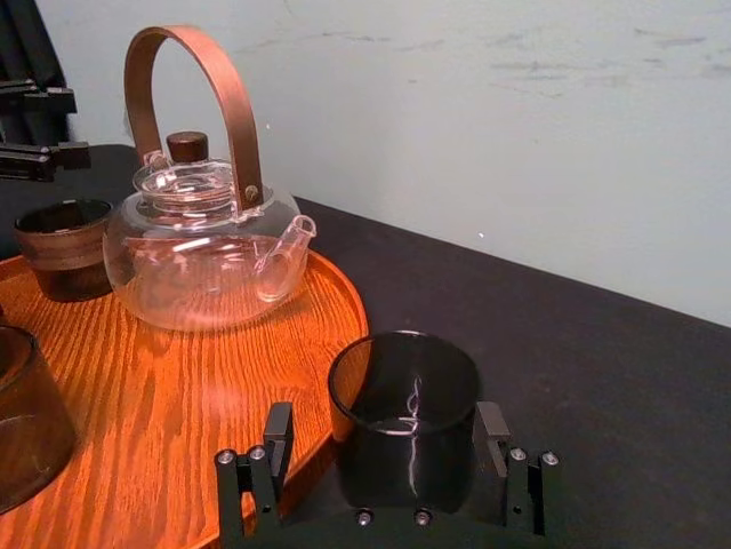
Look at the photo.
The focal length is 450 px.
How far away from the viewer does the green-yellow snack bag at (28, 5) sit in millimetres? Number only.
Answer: not in frame
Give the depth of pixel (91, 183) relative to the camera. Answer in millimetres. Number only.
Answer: 610
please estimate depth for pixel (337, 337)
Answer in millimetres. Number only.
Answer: 307
